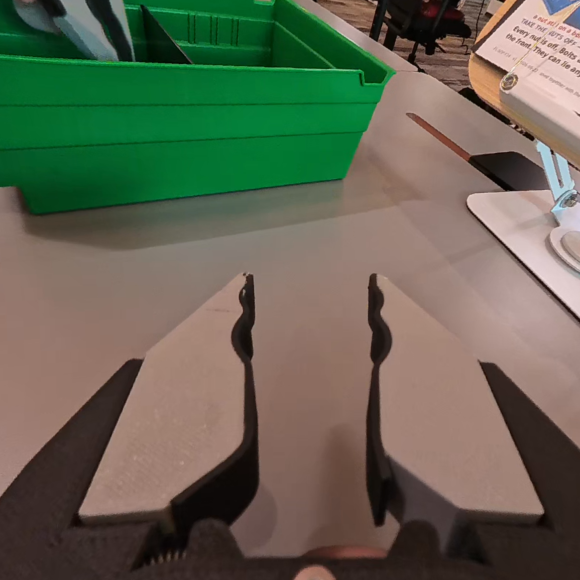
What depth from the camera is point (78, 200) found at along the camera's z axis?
11.66 inches

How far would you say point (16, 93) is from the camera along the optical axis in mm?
235

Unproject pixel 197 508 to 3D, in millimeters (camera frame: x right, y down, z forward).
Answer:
(-15, 36, 64)

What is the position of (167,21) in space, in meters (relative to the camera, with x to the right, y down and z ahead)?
(-0.117, -0.259, 0.418)

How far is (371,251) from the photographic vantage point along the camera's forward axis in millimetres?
329

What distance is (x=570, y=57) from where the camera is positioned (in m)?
0.289

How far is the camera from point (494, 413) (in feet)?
0.248

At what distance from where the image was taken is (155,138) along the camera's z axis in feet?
0.939

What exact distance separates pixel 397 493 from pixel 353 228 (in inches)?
11.68

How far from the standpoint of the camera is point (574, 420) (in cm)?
24.0

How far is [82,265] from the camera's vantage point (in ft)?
0.873

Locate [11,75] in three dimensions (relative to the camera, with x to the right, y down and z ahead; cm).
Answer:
(-14.4, -11.0, 22.8)

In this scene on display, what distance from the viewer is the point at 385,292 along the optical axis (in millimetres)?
119

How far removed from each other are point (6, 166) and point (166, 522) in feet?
0.891
